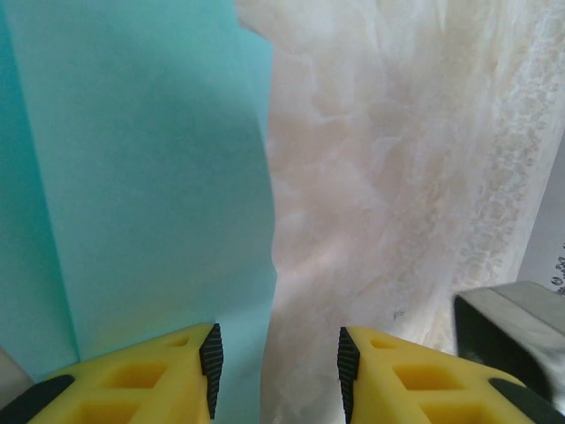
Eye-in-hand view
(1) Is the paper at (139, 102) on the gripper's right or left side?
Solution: left
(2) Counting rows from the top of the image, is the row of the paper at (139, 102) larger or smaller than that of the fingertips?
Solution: smaller
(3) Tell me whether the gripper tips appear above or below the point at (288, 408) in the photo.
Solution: above
